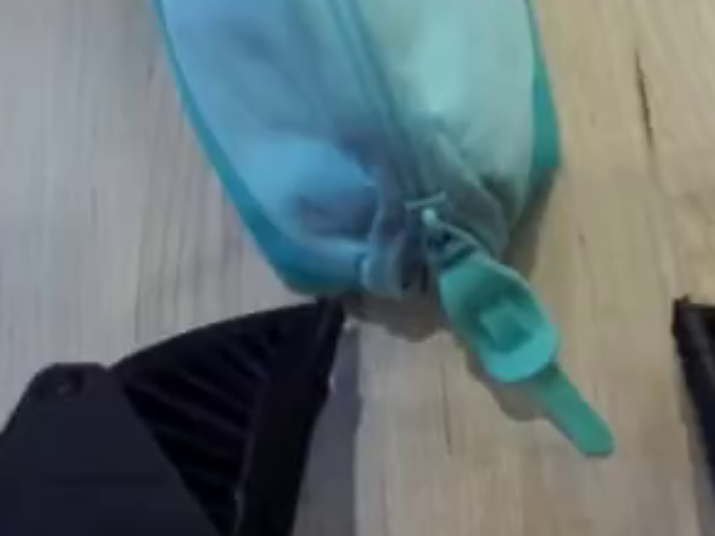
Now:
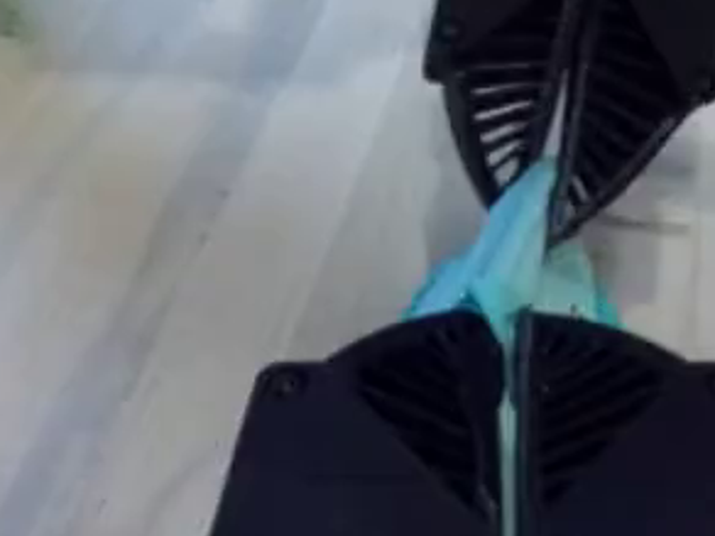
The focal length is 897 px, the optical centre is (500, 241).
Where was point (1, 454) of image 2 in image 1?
out of view
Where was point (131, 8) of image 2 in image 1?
out of view
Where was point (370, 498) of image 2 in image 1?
on the gripper
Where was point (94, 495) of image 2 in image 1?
out of view
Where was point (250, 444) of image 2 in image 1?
on the gripper
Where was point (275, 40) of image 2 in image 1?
out of view
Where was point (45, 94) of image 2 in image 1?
out of view
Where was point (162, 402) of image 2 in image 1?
out of view
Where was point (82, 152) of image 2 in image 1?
out of view
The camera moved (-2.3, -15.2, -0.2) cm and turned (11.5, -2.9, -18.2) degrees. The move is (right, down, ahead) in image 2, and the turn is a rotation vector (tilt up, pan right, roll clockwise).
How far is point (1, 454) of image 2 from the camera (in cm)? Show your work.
In image 1: out of view, so can't triangulate
Depth by eye ≈ 29.1 cm
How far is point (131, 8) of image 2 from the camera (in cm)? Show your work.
In image 1: out of view, so can't triangulate
Depth by eye ≈ 40.7 cm
